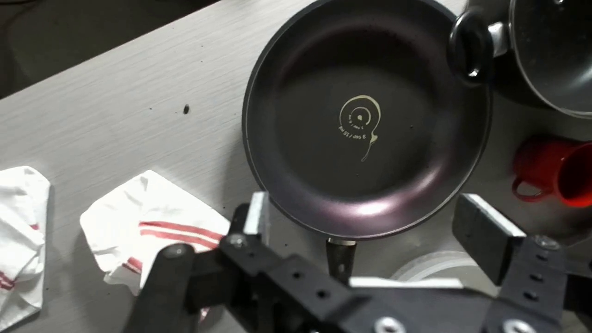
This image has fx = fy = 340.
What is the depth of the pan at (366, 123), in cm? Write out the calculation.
Actual span ≈ 30.3 cm
Edge pixels: (292, 17), (439, 208)
Apparent span = √((439 − 292)² + (208 − 17)²) = 241 px
Distance from the camera = focal length × actual span / apparent span = 340 × 30.3 / 241 = 42.7 cm
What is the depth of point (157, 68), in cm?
42.4
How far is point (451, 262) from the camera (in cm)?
49.3
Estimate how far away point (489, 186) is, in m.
0.514
